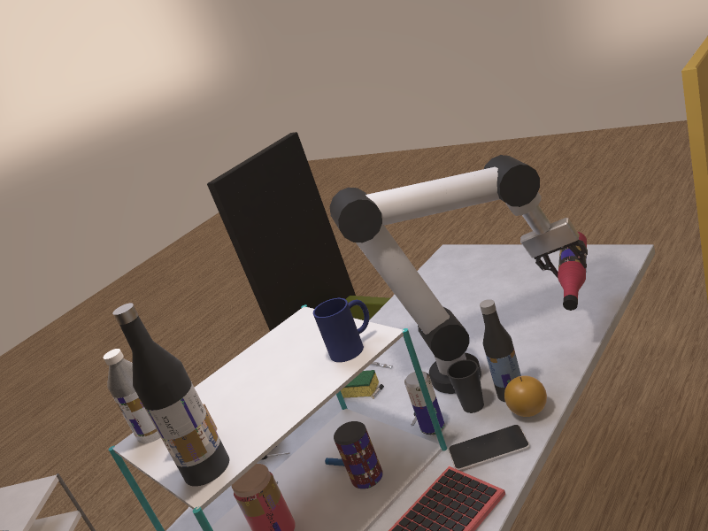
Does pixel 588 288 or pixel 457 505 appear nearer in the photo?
pixel 457 505

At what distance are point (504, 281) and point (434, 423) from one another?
67.0 centimetres

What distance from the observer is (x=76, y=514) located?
2093 millimetres

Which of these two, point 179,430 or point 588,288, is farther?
point 588,288

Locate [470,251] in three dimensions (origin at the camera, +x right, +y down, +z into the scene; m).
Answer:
(0.366, -0.043, 2.131)

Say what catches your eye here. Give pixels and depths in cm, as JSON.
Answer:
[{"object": "jar", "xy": [262, 501], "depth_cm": 122.3}, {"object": "phone", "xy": [488, 448], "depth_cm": 132.5}, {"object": "mug", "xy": [341, 328], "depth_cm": 119.9}, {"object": "bottle", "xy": [498, 350], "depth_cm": 138.2}]

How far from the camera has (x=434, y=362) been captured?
1.59 meters

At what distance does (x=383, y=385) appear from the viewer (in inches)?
64.45

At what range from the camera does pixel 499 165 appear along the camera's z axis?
4.624ft

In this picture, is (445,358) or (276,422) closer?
(276,422)

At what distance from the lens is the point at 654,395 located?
264.0cm

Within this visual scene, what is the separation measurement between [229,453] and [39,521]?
4.556 ft

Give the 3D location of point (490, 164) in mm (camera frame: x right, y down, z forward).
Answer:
(291, -216, 1443)

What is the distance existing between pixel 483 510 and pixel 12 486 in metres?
1.57

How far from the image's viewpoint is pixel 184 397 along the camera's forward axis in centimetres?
99.1

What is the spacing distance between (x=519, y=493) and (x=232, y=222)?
2010 mm

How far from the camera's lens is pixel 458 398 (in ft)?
4.74

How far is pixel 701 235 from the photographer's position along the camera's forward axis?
2.03 metres
